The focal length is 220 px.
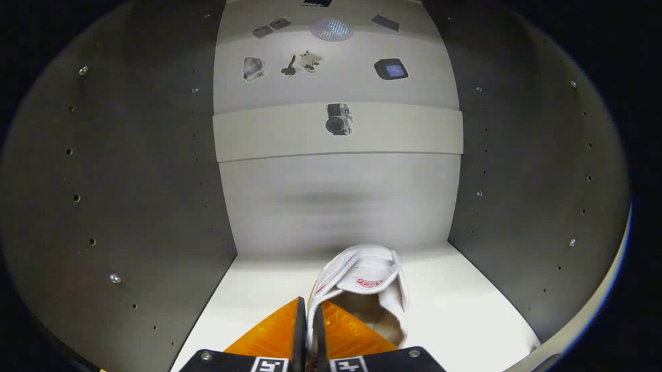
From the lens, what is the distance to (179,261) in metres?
0.15

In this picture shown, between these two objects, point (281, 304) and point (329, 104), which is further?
point (329, 104)

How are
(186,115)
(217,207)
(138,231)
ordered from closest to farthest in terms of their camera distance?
(138,231)
(186,115)
(217,207)

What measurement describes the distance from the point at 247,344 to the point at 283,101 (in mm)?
280

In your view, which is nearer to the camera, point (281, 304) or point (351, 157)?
point (281, 304)

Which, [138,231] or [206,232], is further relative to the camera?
[206,232]

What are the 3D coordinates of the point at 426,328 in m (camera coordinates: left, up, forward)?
(-0.094, -0.146, 0.147)

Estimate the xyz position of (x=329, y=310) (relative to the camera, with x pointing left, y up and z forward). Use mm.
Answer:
(-1, -86, 112)

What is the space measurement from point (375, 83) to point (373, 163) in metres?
0.13

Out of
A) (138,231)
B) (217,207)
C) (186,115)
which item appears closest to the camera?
(138,231)

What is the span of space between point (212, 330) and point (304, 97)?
1.043 feet

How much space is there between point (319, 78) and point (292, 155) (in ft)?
0.40

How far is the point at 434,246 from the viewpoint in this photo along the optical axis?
0.30 m

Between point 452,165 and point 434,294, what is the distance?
0.660ft

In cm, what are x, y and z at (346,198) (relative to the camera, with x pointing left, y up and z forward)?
(-2.0, -1.8, 28.6)

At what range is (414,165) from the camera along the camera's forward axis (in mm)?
281

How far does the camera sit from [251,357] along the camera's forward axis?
55 millimetres

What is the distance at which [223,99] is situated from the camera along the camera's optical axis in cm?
24.6

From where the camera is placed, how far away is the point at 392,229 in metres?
0.30

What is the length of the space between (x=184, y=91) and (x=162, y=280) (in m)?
0.21

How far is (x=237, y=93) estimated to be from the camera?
24.7 centimetres

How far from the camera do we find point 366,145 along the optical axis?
0.891 ft

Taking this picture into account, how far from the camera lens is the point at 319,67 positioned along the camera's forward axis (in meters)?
0.25
